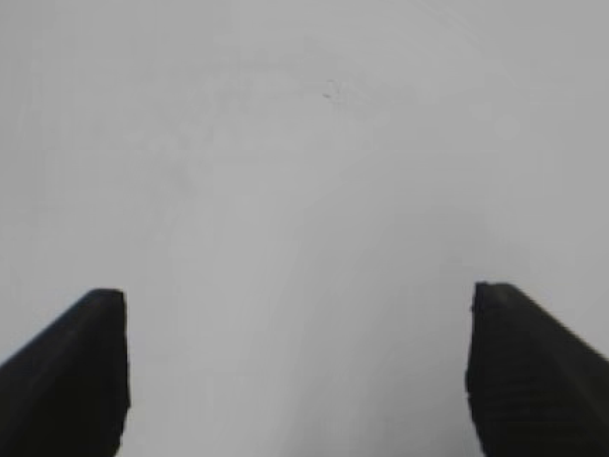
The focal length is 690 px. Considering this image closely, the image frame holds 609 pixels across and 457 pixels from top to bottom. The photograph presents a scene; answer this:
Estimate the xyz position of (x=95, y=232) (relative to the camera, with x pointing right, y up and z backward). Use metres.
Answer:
(-0.125, -0.002, -0.415)

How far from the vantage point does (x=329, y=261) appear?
0.397 metres

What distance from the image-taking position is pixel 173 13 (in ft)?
1.721

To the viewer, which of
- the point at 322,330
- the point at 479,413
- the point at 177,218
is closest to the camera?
the point at 479,413

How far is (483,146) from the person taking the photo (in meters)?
0.437

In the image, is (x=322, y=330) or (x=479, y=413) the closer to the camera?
(x=479, y=413)

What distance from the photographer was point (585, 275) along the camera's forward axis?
383 millimetres

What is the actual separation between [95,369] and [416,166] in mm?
347

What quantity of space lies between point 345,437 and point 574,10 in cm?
35.3

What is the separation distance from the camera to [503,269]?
1.270ft

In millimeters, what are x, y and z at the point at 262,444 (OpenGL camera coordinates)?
(-20, -104, -342)

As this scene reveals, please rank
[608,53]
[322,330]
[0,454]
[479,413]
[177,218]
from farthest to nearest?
[608,53]
[177,218]
[322,330]
[479,413]
[0,454]

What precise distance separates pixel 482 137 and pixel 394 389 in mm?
177

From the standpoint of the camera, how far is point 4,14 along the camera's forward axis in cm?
53.2

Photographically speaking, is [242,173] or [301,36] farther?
[301,36]

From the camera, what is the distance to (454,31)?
49.7 cm

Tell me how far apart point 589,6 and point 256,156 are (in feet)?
0.899

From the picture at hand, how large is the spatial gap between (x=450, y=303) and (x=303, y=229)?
94 mm

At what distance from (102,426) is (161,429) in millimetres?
253

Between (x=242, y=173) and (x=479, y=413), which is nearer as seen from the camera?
(x=479, y=413)

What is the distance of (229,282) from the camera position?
392mm

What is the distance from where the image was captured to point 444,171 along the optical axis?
0.427 meters

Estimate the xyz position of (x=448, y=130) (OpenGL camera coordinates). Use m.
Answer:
(0.093, 0.063, -0.445)
